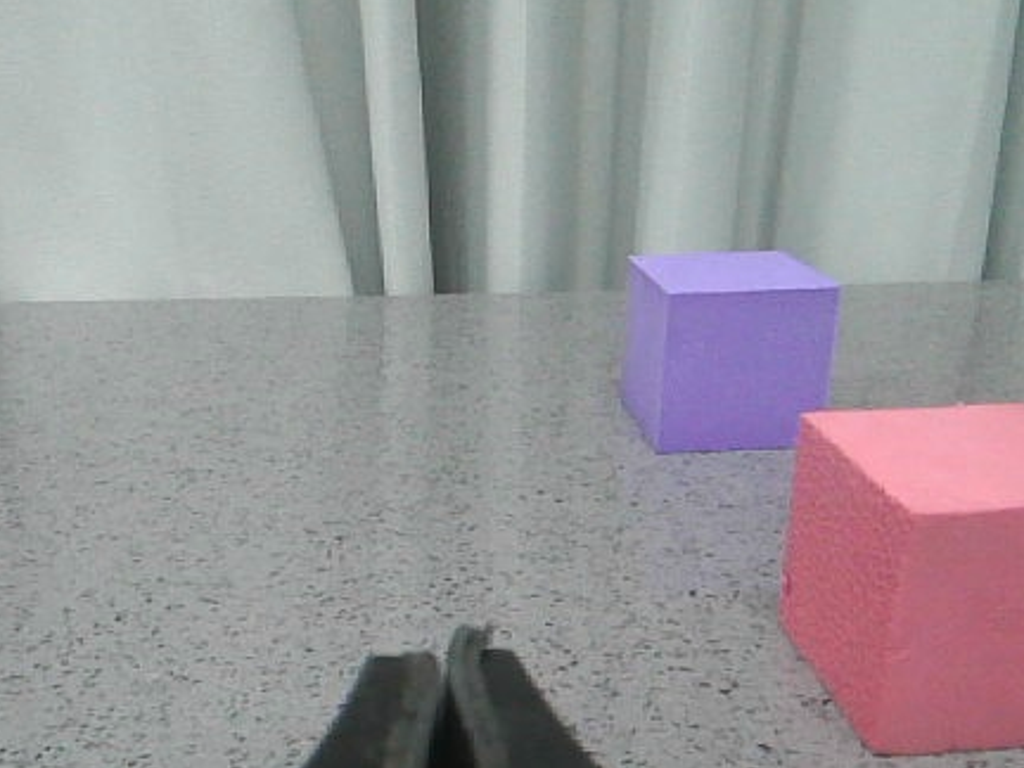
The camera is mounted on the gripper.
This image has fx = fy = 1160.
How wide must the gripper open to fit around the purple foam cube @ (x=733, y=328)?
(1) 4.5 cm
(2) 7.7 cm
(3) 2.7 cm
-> (2)
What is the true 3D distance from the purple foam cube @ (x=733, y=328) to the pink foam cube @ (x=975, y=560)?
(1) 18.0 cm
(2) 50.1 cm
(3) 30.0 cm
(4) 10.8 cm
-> (1)
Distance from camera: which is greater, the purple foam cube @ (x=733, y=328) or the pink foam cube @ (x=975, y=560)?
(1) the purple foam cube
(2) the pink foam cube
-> (1)
